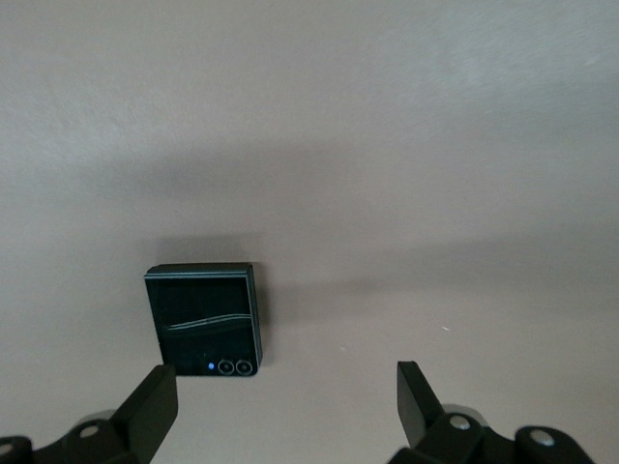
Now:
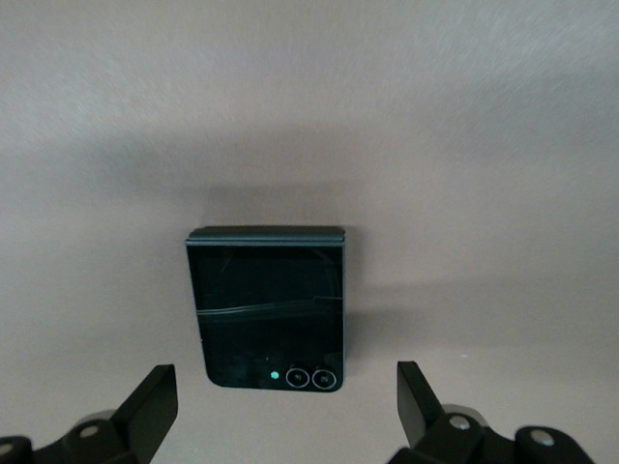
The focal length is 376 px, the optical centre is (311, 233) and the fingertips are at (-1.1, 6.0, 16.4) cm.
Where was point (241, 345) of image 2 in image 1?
[186, 345]
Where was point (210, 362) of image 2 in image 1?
[165, 358]
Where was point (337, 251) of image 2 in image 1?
[244, 281]
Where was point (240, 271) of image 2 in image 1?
[182, 295]
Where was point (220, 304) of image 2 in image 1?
[170, 321]
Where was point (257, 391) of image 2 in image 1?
[200, 377]
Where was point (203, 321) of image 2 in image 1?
[159, 331]
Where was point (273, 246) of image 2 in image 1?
[202, 278]
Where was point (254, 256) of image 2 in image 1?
[190, 285]
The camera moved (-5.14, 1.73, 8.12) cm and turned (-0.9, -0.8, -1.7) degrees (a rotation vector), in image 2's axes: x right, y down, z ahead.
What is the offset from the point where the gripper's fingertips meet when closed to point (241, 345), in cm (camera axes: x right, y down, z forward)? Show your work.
Same point in image 1: (186, 345)
Lens distortion: small
With the camera's turn undone = (186, 345) rotated by (0.9, 0.8, 1.7) degrees = (189, 334)
Shift in x = 189 − 241 = -52 px
Pixels from centre = 189 − 311 = -122 px
Depth = (focal length × move right − pixels from centre × move ahead) ÷ shift = (376 × (-5.14) − (-122) × 8.12) ÷ (-52) = (-1932.64 − (-990.64)) ÷ (-52) = -942 ÷ (-52) = 18.1 cm
Right of the camera = (x − centre x) × depth ÷ focal length = (241 − 311) × 18.1 ÷ 376 = -3.4 cm
Down from the camera = (y − centre y) × depth ÷ focal length = (345 − 233) × 18.1 ÷ 376 = 5.4 cm
Offset = (right, down, depth) − fingertips = (-3.4, 5.4, 18.1) − (-1.1, 6.0, 16.4) = (-2.3, -0.6, 1.7) cm
Between the fingers? no
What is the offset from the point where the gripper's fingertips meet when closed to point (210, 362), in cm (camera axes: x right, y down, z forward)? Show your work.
Same point in image 1: (165, 358)
Lens distortion: small
With the camera's turn undone = (165, 358) rotated by (0.9, 0.8, 1.7) degrees = (168, 347)
Shift in x = 168 − 210 = -42 px
Pixels from centre = 168 − 311 = -143 px
Depth = (focal length × move right − pixels from centre × move ahead) ÷ shift = (376 × (-5.14) − (-143) × 8.12) ÷ (-42) = (-1932.64 − (-1161.16)) ÷ (-42) = -771.48 ÷ (-42) = 18.4 cm
Right of the camera = (x − centre x) × depth ÷ focal length = (210 − 311) × 18.4 ÷ 376 = -4.9 cm
Down from the camera = (y − centre y) × depth ÷ focal length = (362 − 233) × 18.4 ÷ 376 = 6.3 cm
Offset = (right, down, depth) − fingertips = (-4.9, 6.3, 18.4) − (-1.1, 6.0, 16.4) = (-3.8, 0.3, 2.0) cm
Between the fingers? no
